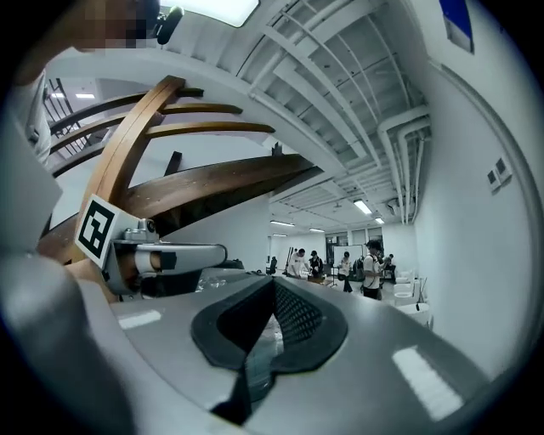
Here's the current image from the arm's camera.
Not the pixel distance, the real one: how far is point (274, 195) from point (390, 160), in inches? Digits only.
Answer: 77.5
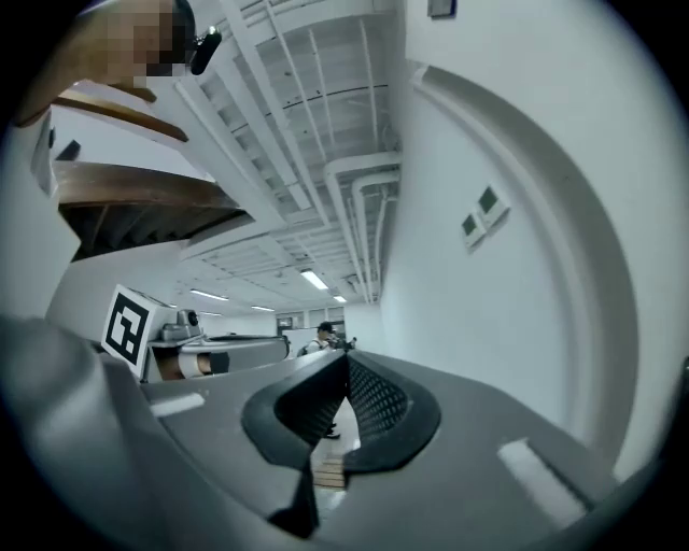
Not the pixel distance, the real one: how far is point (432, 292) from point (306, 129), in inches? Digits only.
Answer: 52.1
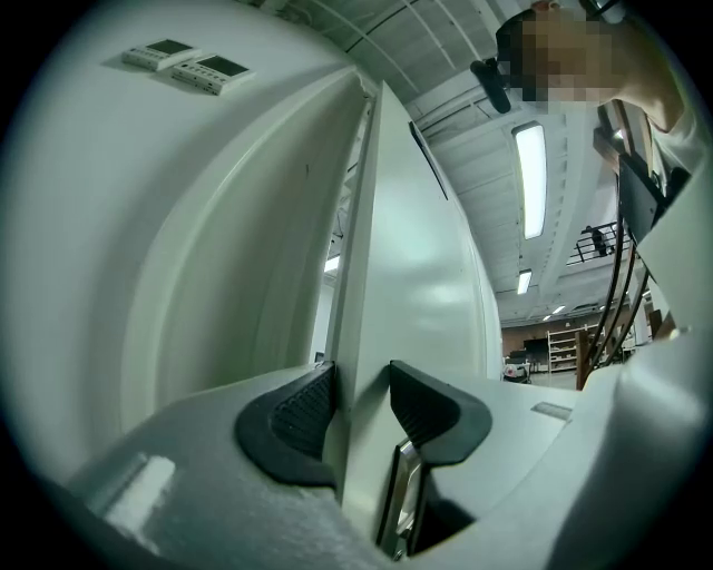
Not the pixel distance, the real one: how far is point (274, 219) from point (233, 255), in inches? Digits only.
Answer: 1.7
